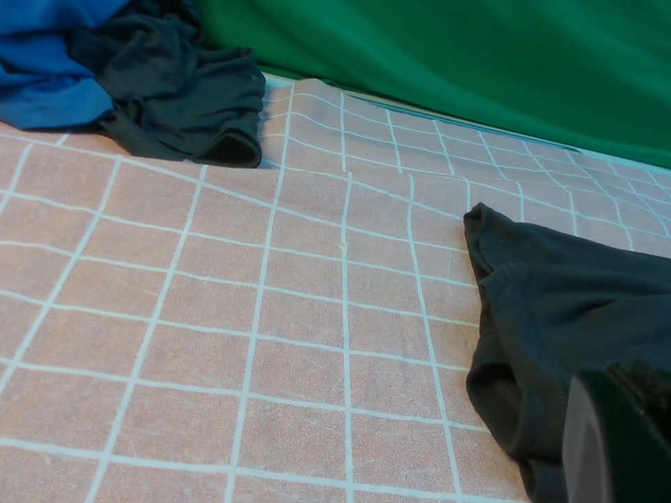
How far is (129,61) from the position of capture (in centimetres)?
47.7

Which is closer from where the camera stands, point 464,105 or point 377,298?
point 377,298

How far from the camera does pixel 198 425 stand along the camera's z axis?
27.4 centimetres

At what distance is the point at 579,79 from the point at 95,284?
524 mm

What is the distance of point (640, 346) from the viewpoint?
34.1 centimetres

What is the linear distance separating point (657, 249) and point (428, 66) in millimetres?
290

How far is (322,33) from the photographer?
0.619 m

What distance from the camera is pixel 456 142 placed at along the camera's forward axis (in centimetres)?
60.2

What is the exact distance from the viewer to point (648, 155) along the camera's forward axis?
67.9cm

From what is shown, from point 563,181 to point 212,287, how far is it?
1.216 ft

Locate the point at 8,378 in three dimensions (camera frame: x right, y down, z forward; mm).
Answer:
(-135, 53, 273)

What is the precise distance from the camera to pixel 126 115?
1.464 ft

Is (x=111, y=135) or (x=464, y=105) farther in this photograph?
(x=464, y=105)

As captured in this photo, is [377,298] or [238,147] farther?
[238,147]

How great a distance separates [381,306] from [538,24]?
1.300 feet

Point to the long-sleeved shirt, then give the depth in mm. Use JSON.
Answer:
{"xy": [632, 321], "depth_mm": 359}

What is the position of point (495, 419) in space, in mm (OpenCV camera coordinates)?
(79, 83, 305)

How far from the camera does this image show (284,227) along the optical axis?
0.410 metres
